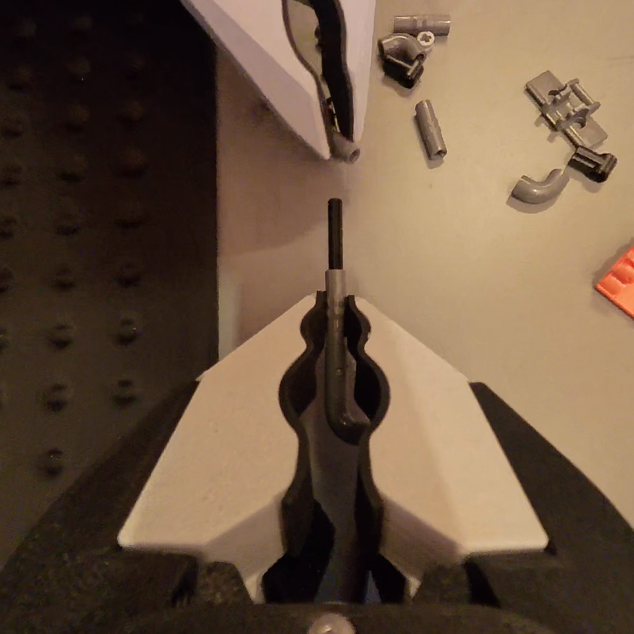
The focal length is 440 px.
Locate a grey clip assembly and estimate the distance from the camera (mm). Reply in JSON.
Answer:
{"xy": [565, 112], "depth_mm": 177}

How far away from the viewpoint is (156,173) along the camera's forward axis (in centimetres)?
17.3

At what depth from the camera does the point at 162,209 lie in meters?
0.17

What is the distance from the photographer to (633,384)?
0.494ft

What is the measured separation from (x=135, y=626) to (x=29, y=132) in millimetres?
193

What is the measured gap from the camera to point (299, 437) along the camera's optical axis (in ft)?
0.26

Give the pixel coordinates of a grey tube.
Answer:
[348, 152]

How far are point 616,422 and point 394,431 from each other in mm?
114

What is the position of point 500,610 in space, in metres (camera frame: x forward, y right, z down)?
(0.053, 0.024, 0.038)

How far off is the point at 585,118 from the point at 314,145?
0.367ft

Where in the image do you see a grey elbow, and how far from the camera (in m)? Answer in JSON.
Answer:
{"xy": [537, 191], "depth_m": 0.166}

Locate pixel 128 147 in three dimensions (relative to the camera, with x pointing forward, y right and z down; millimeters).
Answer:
(176, -72, -65)

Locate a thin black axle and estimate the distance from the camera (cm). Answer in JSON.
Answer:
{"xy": [334, 233], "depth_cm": 14.1}

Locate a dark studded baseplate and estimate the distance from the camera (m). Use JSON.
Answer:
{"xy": [69, 213], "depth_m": 0.171}

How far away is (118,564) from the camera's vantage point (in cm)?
6.0

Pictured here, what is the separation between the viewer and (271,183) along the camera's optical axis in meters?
0.19

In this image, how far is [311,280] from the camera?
0.572 feet

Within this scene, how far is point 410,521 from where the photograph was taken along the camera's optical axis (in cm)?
6.5
